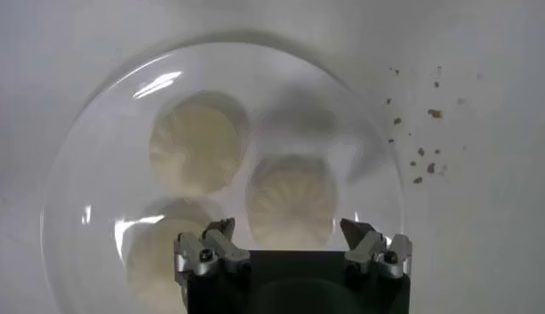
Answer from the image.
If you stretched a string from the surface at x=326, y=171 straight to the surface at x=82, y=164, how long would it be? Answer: 22 centimetres
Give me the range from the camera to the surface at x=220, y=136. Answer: 25 centimetres
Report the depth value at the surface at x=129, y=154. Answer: 25 centimetres
